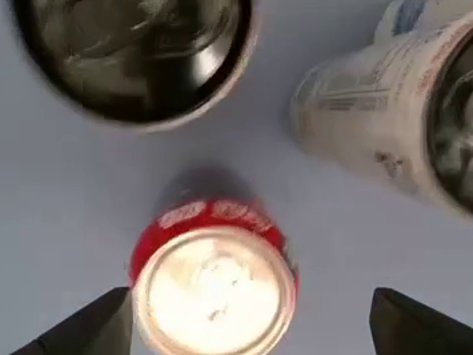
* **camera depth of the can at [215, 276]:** 14.0 cm
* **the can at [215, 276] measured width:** 6.0 cm
